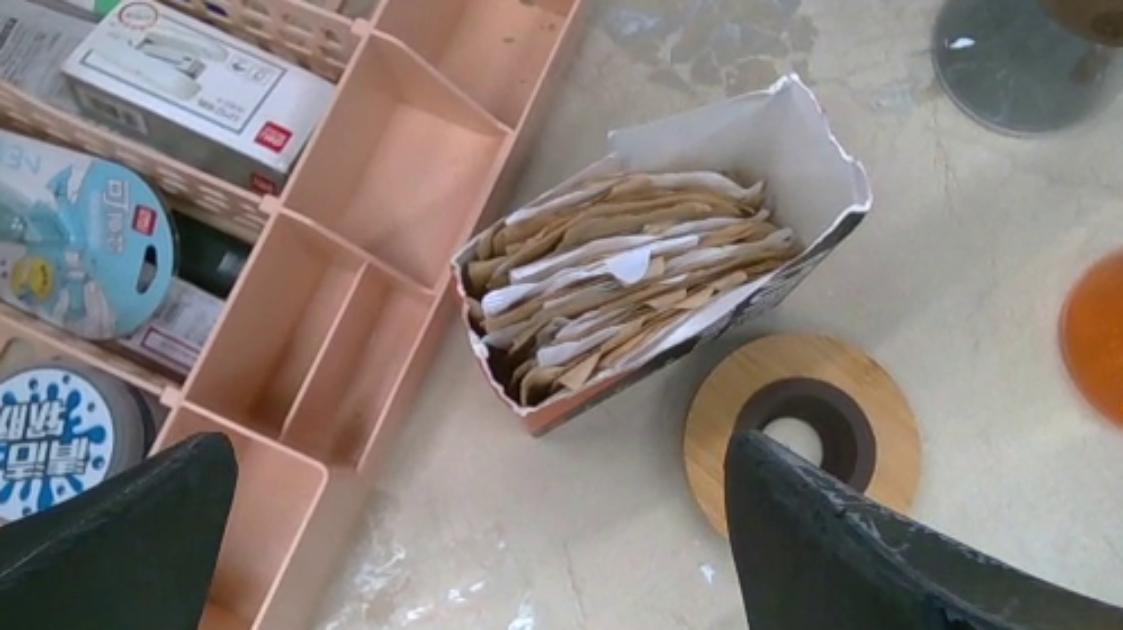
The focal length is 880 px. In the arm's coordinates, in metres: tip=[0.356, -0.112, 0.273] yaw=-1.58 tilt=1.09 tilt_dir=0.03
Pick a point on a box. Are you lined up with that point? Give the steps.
Box: pixel (806, 176)
Going straight down, the gripper lands at: (536, 503)
Error right in the image ≈ 0.104 m
Error up in the image ≈ 0.114 m
Image right, in the arm's axes = (cos(yaw), sin(yaw)) = (cos(-1.58), sin(-1.58)) = (-0.009, -1.000)
Image up, in the arm's axes = (-sin(yaw), cos(yaw)) = (1.000, -0.009)
Move = error right * image right + error up * image up = 0.104 * (-0.009, -1.000) + 0.114 * (1.000, -0.009) = (0.113, -0.105) m
New position = tip + move = (0.356, -0.112) + (0.113, -0.105) = (0.469, -0.217) m
Length of the move = sqrt(0.113^2 + (-0.105)^2) = 0.154 m
Lined up (within 0.02 m)? 0.154 >= 0.02, so no
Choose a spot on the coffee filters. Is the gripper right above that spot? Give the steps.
Coffee filters: pixel (626, 266)
Going straight down, the gripper lands at: (536, 503)
Error right in the image ≈ 0.034 m
Error up in the image ≈ 0.068 m
Image right, in the arm's axes = (cos(yaw), sin(yaw)) = (cos(-1.58), sin(-1.58)) = (-0.009, -1.000)
Image up, in the arm's axes = (-sin(yaw), cos(yaw)) = (1.000, -0.009)
Move = error right * image right + error up * image up = 0.034 * (-0.009, -1.000) + 0.068 * (1.000, -0.009) = (0.068, -0.035) m
New position = tip + move = (0.356, -0.112) + (0.068, -0.035) = (0.424, -0.147) m
Length of the move = sqrt(0.068^2 + (-0.035)^2) = 0.076 m
Lined up (within 0.02 m)? 0.076 >= 0.02, so no
